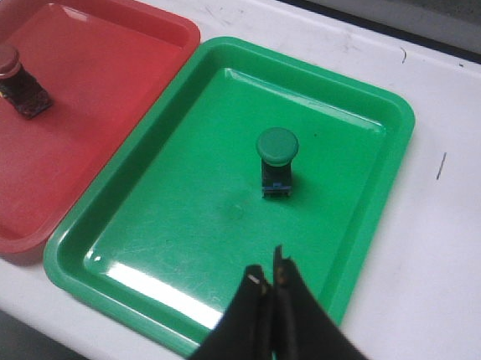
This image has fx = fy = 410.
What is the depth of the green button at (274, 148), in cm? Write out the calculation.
Real size ≈ 3.7 cm
Edge pixels: (263, 160), (291, 132)
Size in the image = √((291 - 263)² + (160 - 132)²) = 40 px
Depth = focal length · real size / size in the image = 410 · 3.7 / 40 = 37.9 cm
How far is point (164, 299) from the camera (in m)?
0.37
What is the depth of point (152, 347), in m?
0.35
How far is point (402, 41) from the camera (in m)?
0.54
